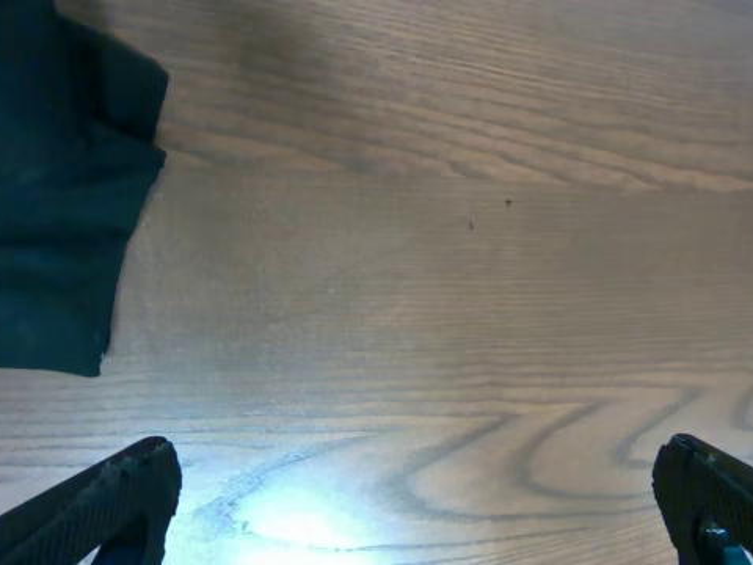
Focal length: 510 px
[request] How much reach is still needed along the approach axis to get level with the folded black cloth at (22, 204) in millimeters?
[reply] The folded black cloth is 161 mm ahead.
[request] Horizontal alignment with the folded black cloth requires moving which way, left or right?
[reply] Left, I think.
